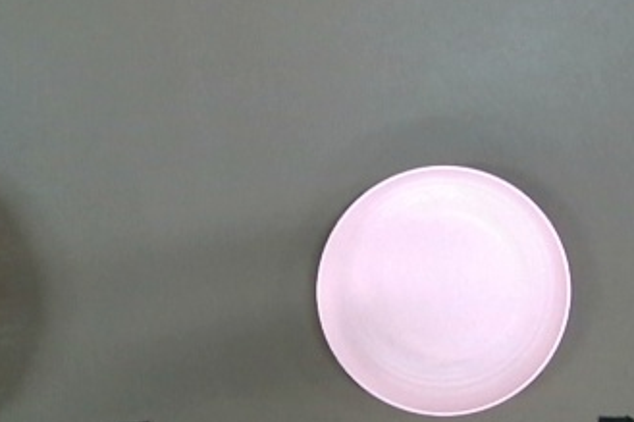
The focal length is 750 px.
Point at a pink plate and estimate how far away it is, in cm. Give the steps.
Pixel: (446, 284)
Endpoints: (355, 380), (532, 202)
Apparent size = √((532 - 355)² + (380 - 202)²) = 251 px
True size ≈ 19.6 cm
Depth = focal length × true size / apparent size = 750 × 19.6 / 251 = 58.6 cm
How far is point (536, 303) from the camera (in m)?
0.59
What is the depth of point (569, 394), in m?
0.61
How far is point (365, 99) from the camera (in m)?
0.59
